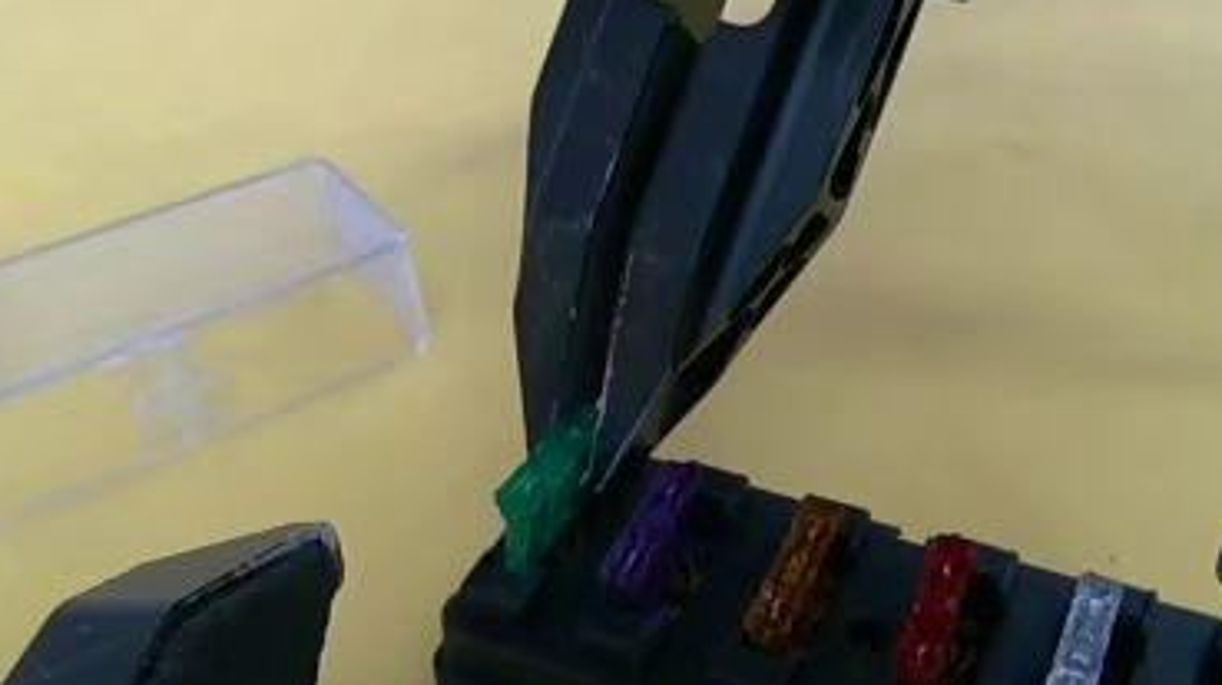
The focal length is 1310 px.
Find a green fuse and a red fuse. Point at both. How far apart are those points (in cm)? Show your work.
Green fuse: pixel (538, 501), depth ≈ 14.9 cm
Red fuse: pixel (928, 650), depth ≈ 14.2 cm
Offset across the image ≈ 4.6 cm
Depth offset = 14.9 - 14.2 = 0.7 cm
Straight-line distance = √(offset across the image² + depth offset²) = √(4.6² + 0.7²) = 4.7 cm
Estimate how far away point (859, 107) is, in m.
0.140
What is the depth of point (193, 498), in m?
0.204
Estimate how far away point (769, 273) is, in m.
0.143
